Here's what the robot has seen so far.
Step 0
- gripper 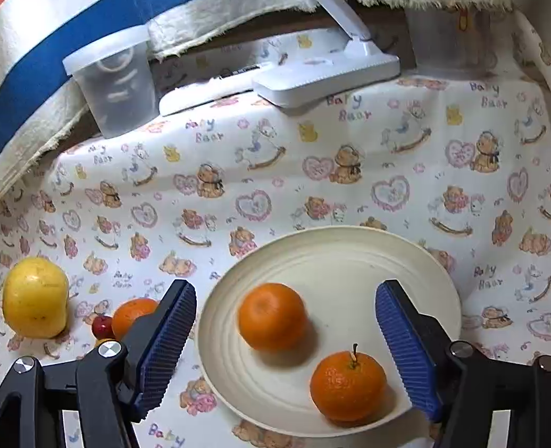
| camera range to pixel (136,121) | 0.31 m |
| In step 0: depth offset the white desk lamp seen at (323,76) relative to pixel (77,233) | -0.14 m |
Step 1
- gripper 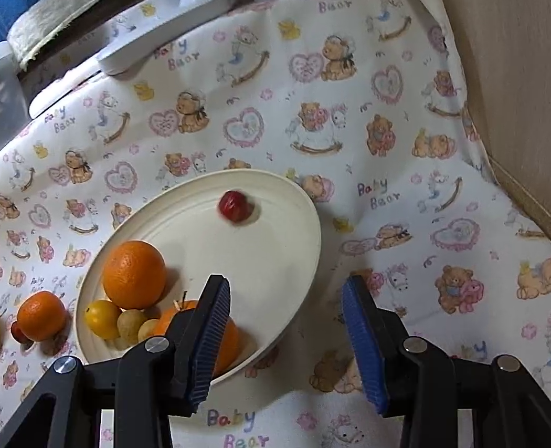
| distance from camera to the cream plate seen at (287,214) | 0.23 m |
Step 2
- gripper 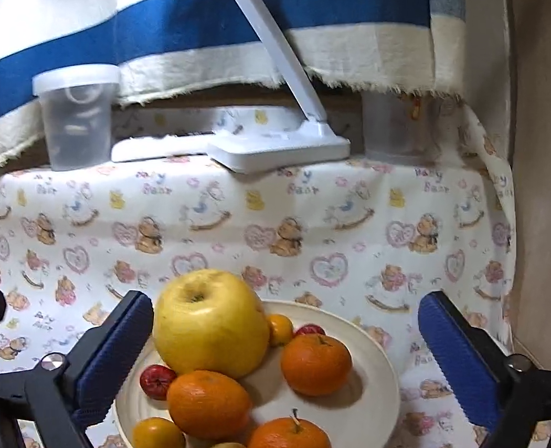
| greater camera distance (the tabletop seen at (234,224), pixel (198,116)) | Pixel (198,116) |
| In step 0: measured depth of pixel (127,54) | 0.27 m |
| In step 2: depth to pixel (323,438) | 0.14 m |
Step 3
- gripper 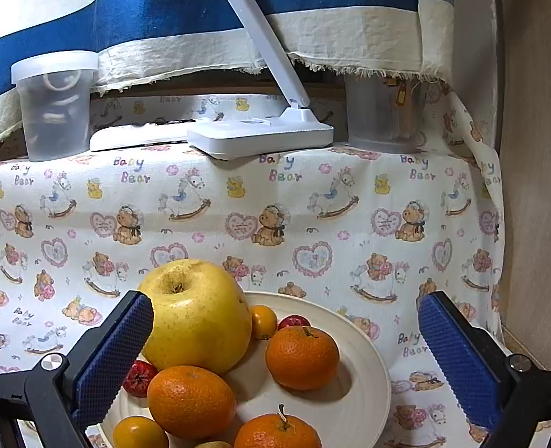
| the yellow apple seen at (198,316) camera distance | 0.19 m |
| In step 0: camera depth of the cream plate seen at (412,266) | 0.25 m |
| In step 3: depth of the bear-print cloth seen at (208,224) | 0.28 m |
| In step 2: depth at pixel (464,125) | 0.30 m |
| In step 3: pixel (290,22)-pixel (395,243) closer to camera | Pixel (290,22) |
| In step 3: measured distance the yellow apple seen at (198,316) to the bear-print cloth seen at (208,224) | 0.11 m |
